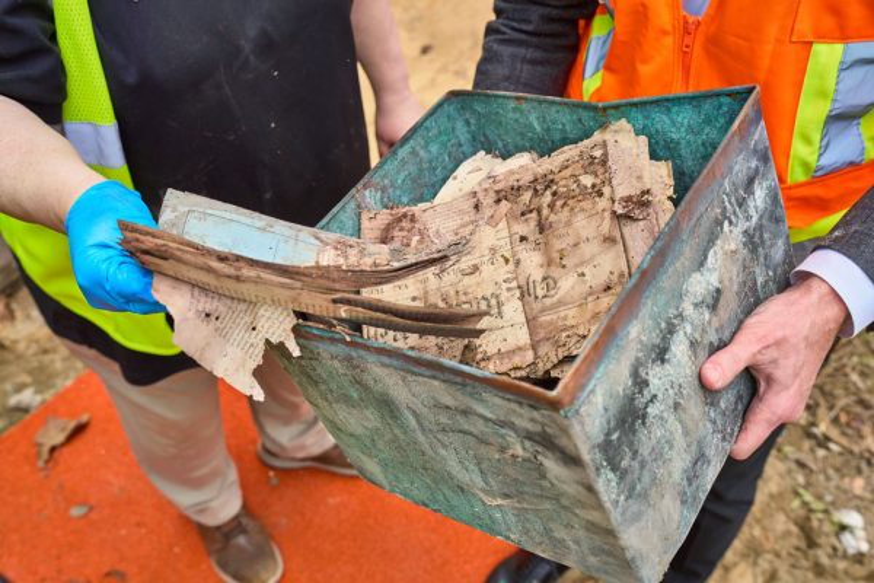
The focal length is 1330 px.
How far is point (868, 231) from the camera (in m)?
1.117
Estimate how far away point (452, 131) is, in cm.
129.8
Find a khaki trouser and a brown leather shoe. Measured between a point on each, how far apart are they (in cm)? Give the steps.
Khaki trouser: at (198, 432), depth: about 159.7 cm
Brown leather shoe: at (316, 462), depth: about 185.8 cm
Difference in the image plane: about 13.7 cm
Depth difference = 185.8 - 159.7 = 26.1 cm
Distance = sqrt(difference in the image plane^2 + depth difference^2) = sqrt(13.7^2 + 26.1^2) = 29.5 cm
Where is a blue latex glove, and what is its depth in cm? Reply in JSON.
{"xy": [107, 251], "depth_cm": 109.7}
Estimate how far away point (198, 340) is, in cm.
105.1
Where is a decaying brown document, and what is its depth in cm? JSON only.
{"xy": [530, 249], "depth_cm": 117.2}
